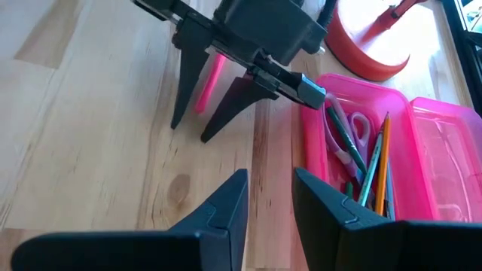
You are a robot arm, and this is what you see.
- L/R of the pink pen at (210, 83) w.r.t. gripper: left
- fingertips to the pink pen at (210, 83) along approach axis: 5.9 inches
